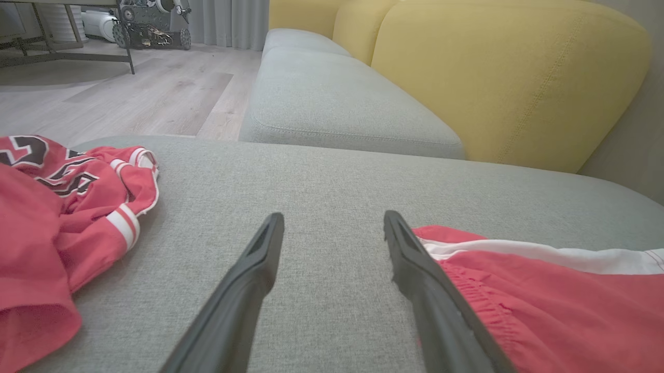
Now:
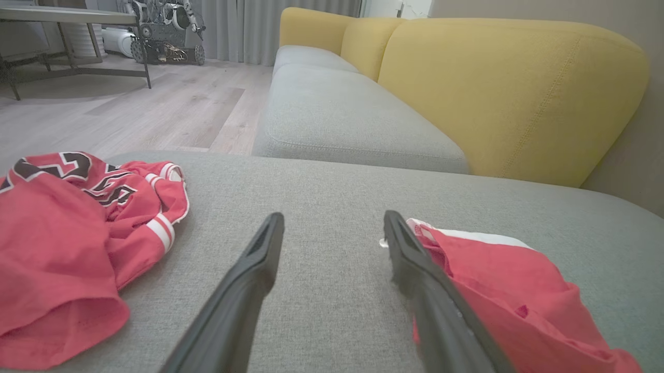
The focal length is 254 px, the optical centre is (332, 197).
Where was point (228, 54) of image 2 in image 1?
[216, 38]
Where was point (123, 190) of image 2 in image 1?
[84, 178]
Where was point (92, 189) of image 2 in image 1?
[49, 178]
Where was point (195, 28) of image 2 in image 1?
[180, 10]
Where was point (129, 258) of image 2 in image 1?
[84, 256]
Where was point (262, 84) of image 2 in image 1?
[251, 70]
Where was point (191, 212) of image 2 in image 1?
[162, 202]
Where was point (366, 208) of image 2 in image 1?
[359, 196]
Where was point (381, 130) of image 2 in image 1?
[375, 114]
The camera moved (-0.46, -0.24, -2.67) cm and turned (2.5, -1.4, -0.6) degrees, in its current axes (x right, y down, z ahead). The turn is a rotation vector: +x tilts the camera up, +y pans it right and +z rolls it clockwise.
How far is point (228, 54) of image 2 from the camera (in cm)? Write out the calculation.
In image 1: (216, 38)
Lens distortion: small
Corrected for the turn = (216, 38) rotated by (-2.5, 1.4, 0.6) degrees = (228, 53)
Disparity in y = 53 − 54 = -1 px, too small to triangulate
Estimated depth ≈ 322.6 cm
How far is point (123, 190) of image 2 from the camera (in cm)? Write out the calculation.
In image 1: (84, 178)
Lens distortion: too large to triangulate
Estimated depth ≈ 24.4 cm
